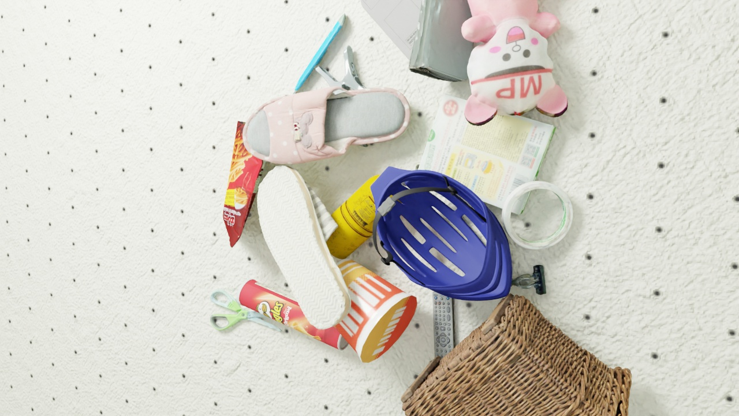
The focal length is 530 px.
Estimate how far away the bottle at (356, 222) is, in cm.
83.5
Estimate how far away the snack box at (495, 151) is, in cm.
77.2
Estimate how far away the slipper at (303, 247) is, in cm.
81.4
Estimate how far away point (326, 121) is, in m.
0.795
